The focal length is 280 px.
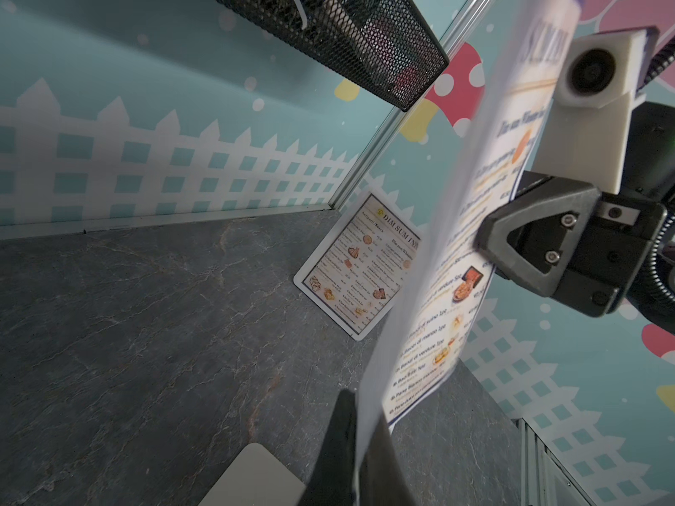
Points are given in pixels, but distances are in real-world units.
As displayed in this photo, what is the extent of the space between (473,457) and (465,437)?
3.0 cm

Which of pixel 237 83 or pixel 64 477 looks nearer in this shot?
pixel 64 477

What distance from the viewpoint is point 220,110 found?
42.1cm

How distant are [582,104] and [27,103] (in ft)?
1.50

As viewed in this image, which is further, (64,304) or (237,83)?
(237,83)

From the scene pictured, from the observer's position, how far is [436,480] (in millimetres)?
434

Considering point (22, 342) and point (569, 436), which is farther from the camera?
point (569, 436)

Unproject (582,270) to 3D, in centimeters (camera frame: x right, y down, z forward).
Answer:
(15.1, 1.0, 16.6)

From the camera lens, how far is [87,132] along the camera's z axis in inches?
13.07

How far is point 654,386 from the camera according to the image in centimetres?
53.8

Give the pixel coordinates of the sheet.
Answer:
(448,284)

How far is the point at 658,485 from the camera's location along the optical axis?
1.833ft

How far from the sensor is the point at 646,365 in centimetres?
54.0

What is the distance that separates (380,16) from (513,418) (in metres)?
0.85

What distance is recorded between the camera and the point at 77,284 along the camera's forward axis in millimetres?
330

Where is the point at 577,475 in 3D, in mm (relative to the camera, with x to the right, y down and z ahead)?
(561, 487, 641)

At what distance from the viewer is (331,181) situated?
0.79m

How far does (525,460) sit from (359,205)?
2.027 ft
